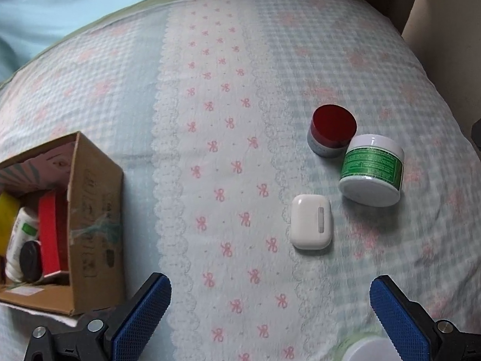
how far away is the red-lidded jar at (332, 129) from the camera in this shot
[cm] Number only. 24.6
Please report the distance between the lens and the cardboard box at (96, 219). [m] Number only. 0.186
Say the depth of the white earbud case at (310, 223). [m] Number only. 0.240
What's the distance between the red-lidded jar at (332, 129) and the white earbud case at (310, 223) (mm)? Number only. 106
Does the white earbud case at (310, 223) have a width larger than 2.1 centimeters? Yes.
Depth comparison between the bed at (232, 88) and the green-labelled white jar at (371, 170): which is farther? bed
